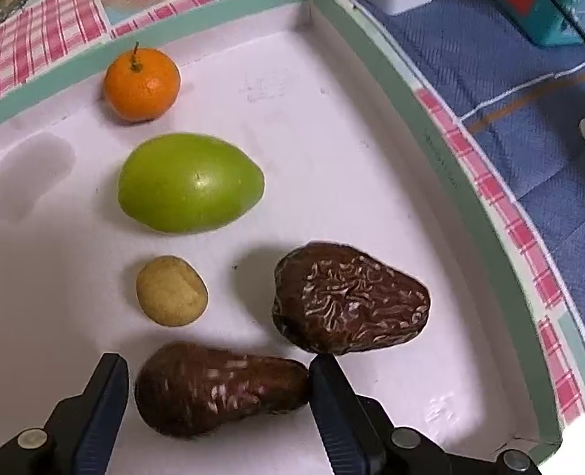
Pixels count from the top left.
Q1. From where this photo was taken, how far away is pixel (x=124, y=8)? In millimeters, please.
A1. It's about 208 millimeters away.

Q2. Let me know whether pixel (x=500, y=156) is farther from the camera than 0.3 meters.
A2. No

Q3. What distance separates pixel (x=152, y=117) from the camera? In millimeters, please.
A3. 170 millimeters or so.

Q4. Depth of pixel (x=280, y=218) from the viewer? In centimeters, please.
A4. 15.9 centimeters or so.

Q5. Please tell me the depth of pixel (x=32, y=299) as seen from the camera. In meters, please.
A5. 0.146 meters from the camera.

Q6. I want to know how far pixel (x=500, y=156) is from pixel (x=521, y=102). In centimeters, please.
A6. I'd say 4.4 centimeters.

